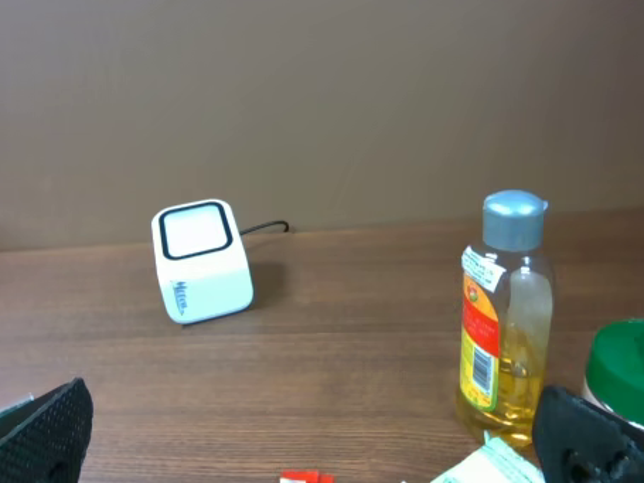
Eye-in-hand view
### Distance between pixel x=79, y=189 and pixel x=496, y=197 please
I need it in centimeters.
58.8

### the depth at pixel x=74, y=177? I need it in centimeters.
63.9

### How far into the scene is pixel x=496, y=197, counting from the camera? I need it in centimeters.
26.6

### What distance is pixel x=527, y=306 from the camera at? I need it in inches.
10.4

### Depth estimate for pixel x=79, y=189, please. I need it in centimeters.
64.5

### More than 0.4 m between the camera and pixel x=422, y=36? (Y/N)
Y

